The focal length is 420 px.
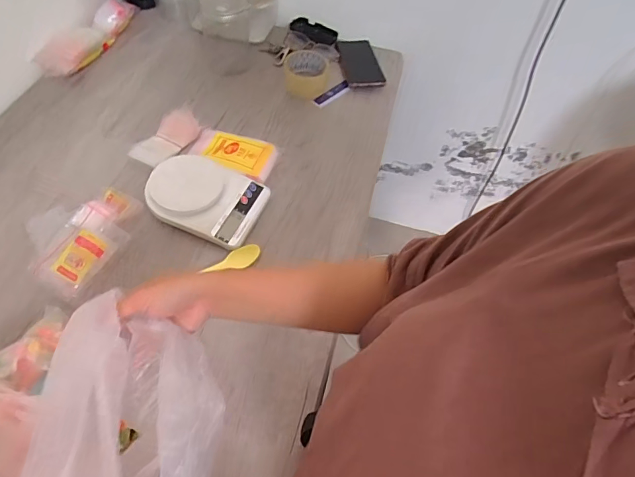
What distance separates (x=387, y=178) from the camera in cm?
136.4

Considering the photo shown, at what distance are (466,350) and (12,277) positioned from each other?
64.4 centimetres

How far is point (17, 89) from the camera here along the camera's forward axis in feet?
3.31

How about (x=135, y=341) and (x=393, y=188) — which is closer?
(x=135, y=341)

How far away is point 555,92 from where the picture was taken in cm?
101.0

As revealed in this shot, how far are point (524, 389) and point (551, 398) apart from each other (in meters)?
0.01

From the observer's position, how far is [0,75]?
96.5 centimetres

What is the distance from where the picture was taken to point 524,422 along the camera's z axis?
198 millimetres

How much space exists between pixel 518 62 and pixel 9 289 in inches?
42.02

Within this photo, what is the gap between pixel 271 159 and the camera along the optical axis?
70.5 cm

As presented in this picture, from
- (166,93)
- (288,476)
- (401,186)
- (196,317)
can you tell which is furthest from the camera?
(401,186)

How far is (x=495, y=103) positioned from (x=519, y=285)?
955 mm

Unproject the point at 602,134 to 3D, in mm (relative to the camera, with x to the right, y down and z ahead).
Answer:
(699, -256, 1100)

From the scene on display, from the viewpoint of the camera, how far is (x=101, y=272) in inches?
22.38

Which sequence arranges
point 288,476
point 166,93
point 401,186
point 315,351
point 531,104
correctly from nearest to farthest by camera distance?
point 288,476 < point 315,351 < point 166,93 < point 531,104 < point 401,186

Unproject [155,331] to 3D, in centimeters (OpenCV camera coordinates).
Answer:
(-15.1, 8.6, 37.9)

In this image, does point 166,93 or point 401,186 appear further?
point 401,186

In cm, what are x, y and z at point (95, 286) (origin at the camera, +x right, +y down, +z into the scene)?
(-31.1, 6.7, 56.3)

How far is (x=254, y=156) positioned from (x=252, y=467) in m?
0.47

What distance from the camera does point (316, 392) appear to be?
0.52 metres

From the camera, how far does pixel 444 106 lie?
1070 millimetres

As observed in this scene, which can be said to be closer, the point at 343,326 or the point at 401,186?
the point at 343,326

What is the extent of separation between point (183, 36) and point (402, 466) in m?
0.97
